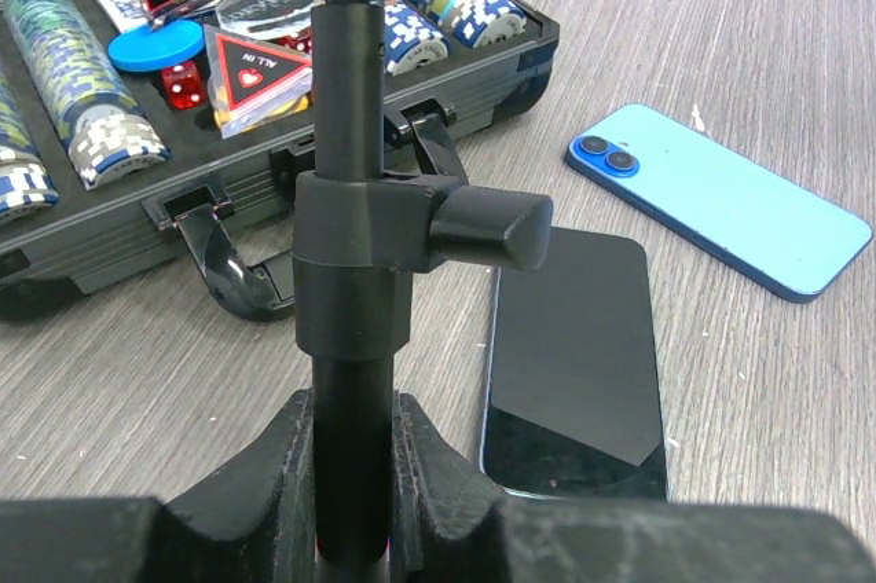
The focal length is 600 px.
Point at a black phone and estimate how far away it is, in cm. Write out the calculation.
Position in the image: (574, 436)
Edge pixels: (488, 362), (656, 364)
Size in pixels = √((656 − 488)² + (364 − 362)²) = 168 px
True size ≈ 7.2 cm
Depth = focal length × true size ÷ size in pixels = 600 × 7.2 ÷ 168 = 25.7 cm
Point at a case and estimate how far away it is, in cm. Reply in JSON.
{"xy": [165, 213], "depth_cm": 25.5}
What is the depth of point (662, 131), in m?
0.343
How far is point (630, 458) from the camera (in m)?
0.229
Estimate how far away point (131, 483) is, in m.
0.235
